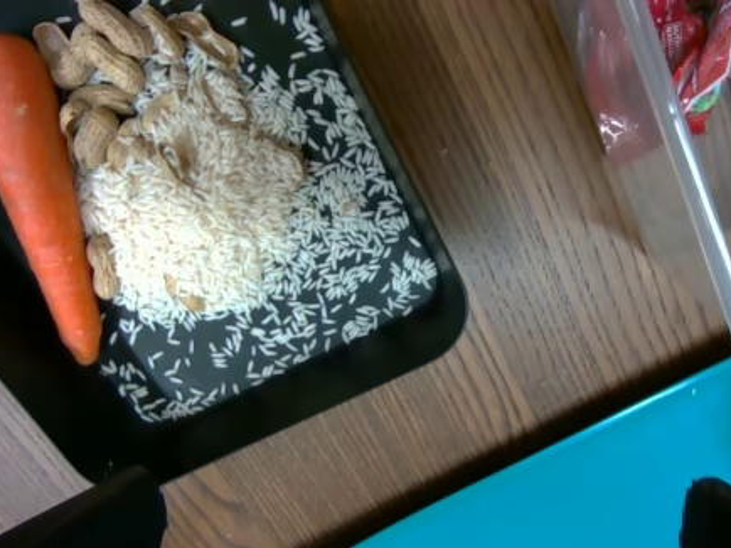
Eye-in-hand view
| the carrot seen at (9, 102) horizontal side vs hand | Left |
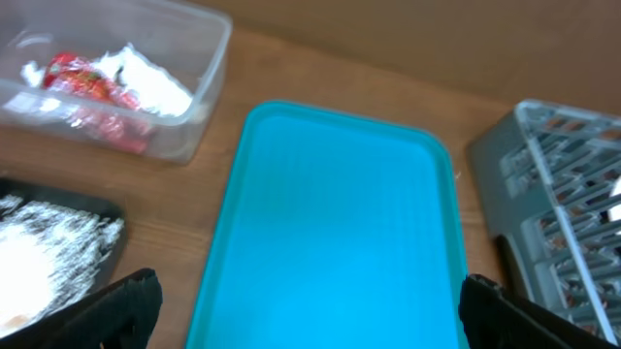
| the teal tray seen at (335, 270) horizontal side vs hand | Right |
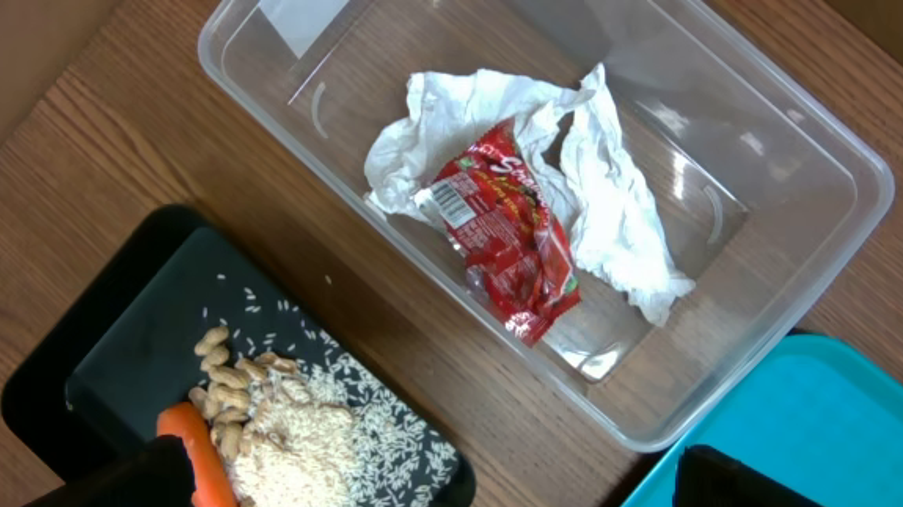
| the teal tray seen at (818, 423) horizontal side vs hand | Right |
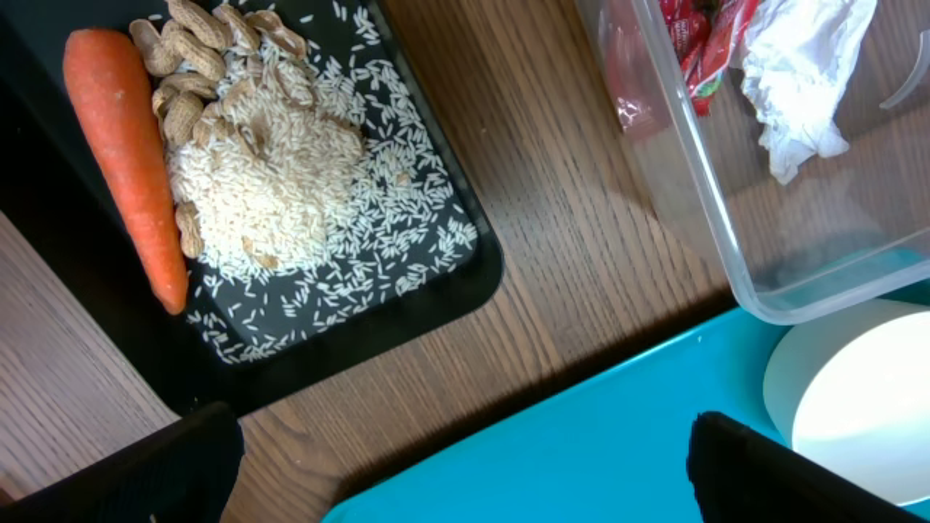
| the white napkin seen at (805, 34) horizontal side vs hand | Right |
